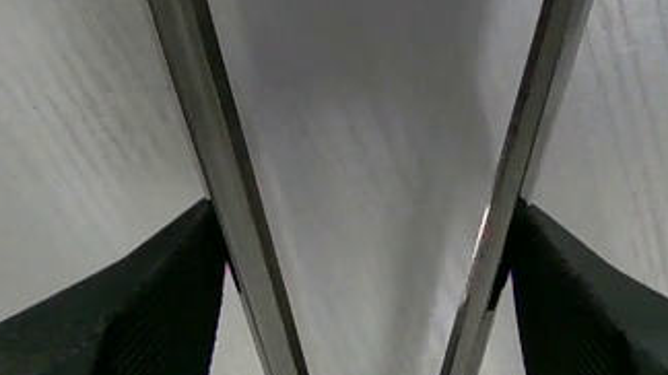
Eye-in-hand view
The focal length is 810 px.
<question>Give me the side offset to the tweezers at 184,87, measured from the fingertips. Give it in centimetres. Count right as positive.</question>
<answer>-3.3</answer>
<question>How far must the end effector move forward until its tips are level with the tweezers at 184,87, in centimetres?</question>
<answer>1.7</answer>
